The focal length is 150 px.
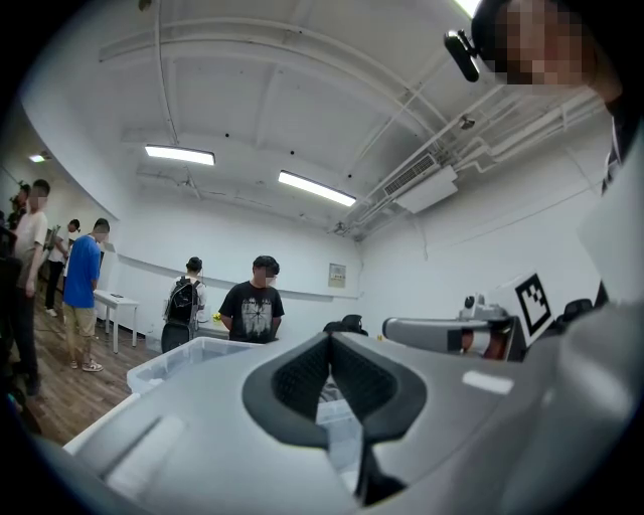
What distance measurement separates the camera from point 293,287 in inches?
120.06

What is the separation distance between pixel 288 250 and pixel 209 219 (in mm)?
1796

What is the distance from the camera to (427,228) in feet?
7.716

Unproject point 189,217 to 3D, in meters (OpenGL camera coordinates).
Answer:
(-2.811, 0.801, -2.439)

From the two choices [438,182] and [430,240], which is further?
[430,240]

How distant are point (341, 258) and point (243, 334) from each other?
2871mm

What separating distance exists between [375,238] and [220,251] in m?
3.389

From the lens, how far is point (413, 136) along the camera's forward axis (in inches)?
64.24

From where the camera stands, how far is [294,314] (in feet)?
9.684

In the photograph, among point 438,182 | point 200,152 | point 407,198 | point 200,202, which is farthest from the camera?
point 200,202

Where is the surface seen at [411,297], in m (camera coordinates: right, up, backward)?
(1.452, -0.700, -2.369)

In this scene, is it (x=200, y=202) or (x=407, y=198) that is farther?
(x=200, y=202)

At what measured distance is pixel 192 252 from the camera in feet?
7.762

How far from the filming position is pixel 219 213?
2.736 m

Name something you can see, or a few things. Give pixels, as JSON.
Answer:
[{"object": "bin", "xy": [175, 361]}]

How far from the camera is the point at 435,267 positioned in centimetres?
209.8

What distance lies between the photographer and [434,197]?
1.961m

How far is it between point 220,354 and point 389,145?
2.806m
